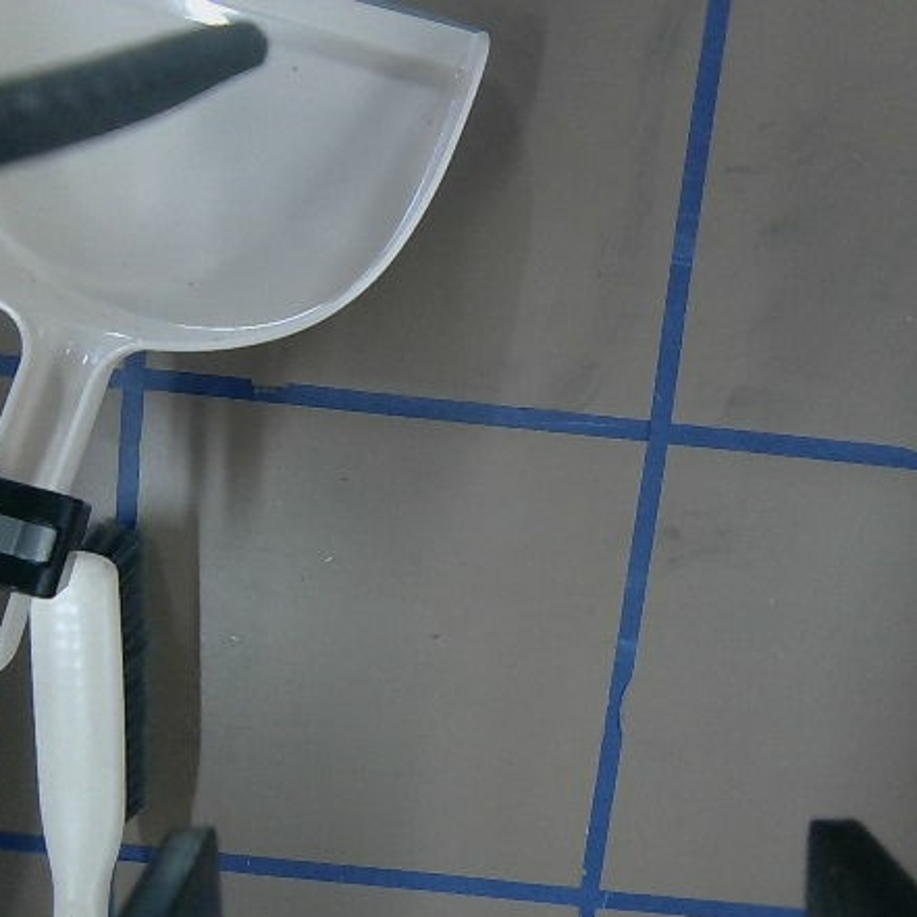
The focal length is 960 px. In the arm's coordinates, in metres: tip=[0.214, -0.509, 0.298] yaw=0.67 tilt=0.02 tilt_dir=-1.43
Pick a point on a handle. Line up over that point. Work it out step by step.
Handle: pixel (75, 624)
Spot straight below the gripper: (472, 552)
Offset right in the picture ≈ -0.169 m
Offset up in the picture ≈ -0.019 m
Picture right, in the arm's axes = (cos(yaw), sin(yaw)) = (cos(0.67), sin(0.67)) = (0.784, 0.621)
Picture up, in the arm's axes = (-sin(yaw), cos(yaw)) = (-0.621, 0.784)
Move = offset right * picture right + offset up * picture up = -0.169 * (0.784, 0.621) + (-0.019) * (-0.621, 0.784) = (-0.121, -0.120) m
Goal = tip + move = (0.214, -0.509) + (-0.121, -0.120) = (0.093, -0.629) m
Length of the move = sqrt((-0.121)^2 + (-0.120)^2) = 0.170 m
Already lined up (within 0.02 m)? 0.170 >= 0.02, so no
